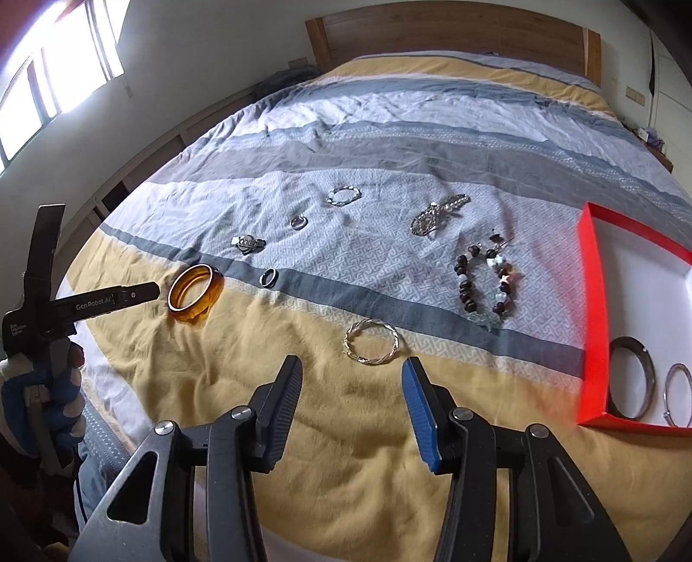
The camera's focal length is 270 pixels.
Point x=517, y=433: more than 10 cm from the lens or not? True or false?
False.
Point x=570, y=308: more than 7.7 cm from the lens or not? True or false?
True.
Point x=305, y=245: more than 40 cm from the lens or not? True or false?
False.
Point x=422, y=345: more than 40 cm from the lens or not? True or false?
False.
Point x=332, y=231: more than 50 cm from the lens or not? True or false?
False.
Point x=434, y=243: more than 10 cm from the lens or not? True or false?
True.
